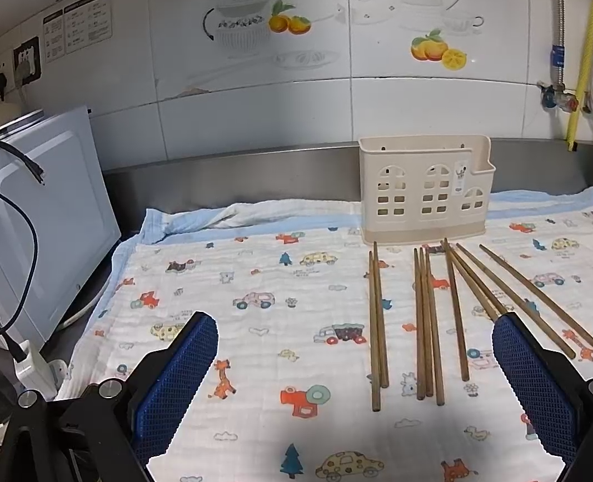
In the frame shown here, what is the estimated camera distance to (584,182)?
536 mm

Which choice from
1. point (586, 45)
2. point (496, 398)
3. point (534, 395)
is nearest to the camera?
point (534, 395)

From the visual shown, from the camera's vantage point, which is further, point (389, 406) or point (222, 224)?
point (222, 224)

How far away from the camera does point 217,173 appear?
22.04 inches

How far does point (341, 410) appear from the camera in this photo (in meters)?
0.272

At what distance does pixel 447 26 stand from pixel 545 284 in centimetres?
42.7

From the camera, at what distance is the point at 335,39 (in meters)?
0.463

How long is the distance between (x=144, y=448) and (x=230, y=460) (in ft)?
0.711

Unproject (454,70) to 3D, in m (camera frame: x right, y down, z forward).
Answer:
(0.256, -0.284, 0.475)

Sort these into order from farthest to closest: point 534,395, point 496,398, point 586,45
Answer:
point 586,45
point 496,398
point 534,395

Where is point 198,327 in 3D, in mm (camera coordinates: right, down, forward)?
(-32, 27, 104)

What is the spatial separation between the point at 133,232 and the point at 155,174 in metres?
0.131

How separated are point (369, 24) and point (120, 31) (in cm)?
42.5

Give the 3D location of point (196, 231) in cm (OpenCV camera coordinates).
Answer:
(-17.3, -1.4, 57.2)

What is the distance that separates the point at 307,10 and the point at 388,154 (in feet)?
0.882

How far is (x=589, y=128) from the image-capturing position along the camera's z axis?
0.493 meters

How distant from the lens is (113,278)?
464 millimetres

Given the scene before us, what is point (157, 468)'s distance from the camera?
228mm

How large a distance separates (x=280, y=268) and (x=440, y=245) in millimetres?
228

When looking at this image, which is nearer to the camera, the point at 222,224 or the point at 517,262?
the point at 517,262

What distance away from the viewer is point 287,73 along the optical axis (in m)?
0.496

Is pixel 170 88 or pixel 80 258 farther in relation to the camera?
pixel 170 88

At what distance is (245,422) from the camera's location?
271 millimetres
